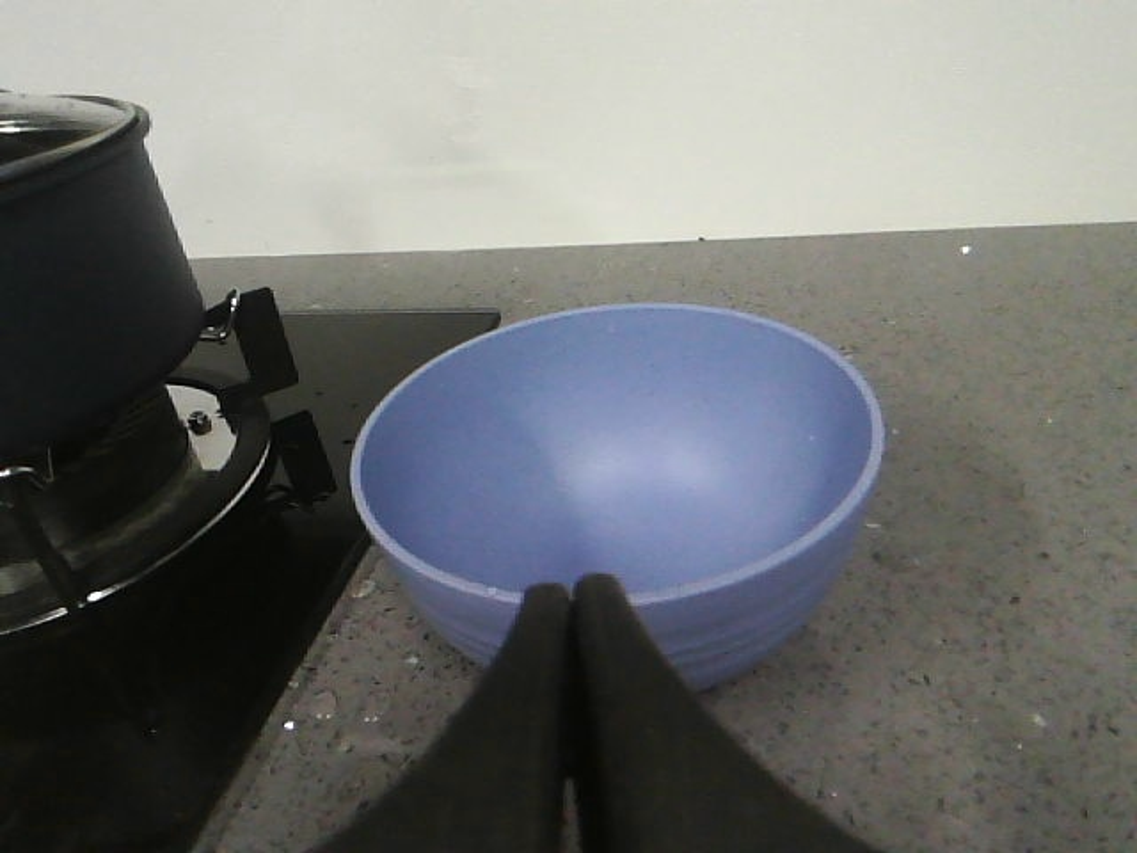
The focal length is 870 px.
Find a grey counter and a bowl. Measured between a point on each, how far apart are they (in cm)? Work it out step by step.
Grey counter: pixel (997, 535), depth: about 29.4 cm
Bowl: pixel (612, 480), depth: about 31.9 cm
Difference in the image plane: about 12.9 cm
Depth difference = 31.9 - 29.4 = 2.5 cm
Distance = sqrt(difference in the image plane^2 + depth difference^2) = sqrt(12.9^2 + 2.5^2) = 13.1 cm
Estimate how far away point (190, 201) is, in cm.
60.9
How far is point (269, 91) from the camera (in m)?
0.556
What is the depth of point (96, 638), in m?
0.297
